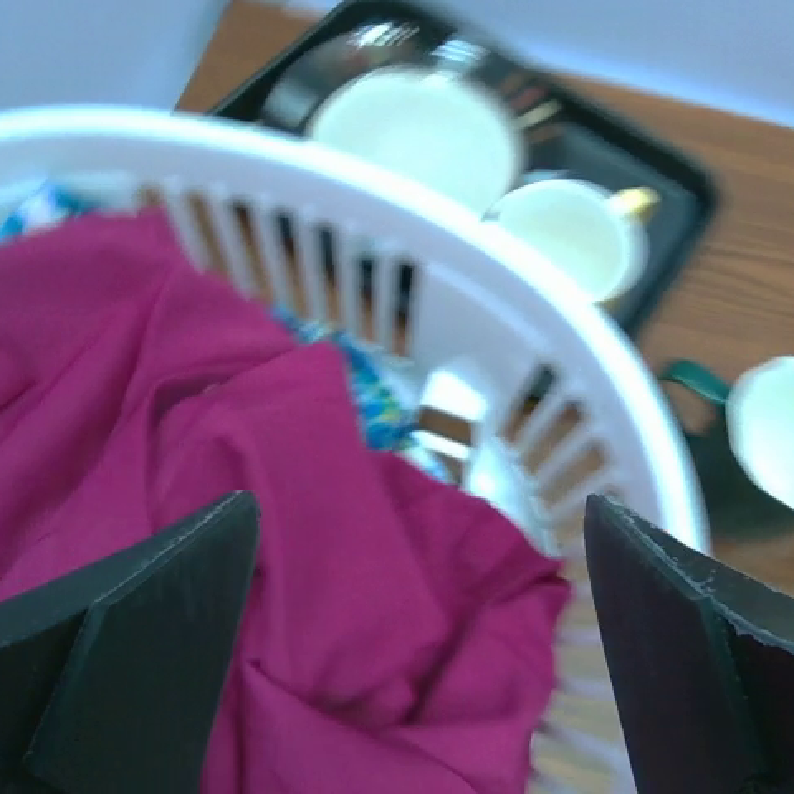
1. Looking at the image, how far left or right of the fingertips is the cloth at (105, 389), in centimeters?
left by 14.9 cm
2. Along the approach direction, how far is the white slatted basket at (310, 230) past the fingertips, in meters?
approximately 0.194 m
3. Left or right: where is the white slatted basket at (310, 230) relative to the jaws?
left
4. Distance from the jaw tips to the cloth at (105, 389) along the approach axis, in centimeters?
approximately 11.8 cm
